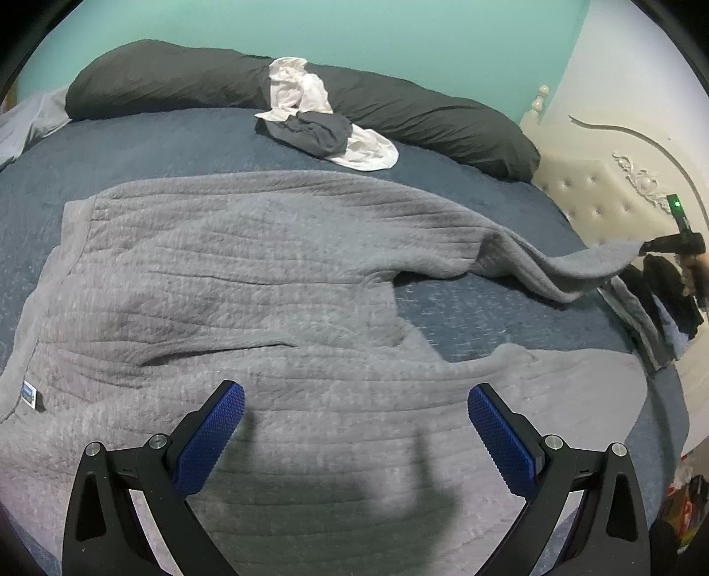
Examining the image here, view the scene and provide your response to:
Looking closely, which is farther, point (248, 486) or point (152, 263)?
point (152, 263)

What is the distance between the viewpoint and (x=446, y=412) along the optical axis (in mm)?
178

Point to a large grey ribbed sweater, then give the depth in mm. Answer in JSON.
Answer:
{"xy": [248, 283], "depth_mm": 185}

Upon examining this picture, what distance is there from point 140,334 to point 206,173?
284 millimetres

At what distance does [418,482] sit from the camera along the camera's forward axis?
150 mm

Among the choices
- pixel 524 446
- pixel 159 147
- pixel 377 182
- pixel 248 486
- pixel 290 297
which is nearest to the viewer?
pixel 524 446

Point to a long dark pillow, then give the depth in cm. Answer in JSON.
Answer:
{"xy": [399, 110], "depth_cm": 69.0}

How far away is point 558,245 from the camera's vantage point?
25.21 inches

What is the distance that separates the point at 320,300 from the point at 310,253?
44mm

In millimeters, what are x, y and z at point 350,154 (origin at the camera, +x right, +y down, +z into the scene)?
(-10, -301, 502)

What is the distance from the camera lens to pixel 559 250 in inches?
24.17

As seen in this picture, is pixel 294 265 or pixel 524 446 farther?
pixel 294 265

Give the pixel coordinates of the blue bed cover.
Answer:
(133,150)

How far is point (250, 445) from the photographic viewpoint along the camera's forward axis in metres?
0.13

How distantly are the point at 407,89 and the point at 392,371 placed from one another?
96.7 cm

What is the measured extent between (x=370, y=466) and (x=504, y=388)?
0.14m

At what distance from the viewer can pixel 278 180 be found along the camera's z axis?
294mm

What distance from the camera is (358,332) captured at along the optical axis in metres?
0.20

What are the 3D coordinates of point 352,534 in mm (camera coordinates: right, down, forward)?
(-2, 137, 118)

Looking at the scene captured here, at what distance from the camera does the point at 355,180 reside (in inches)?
12.01
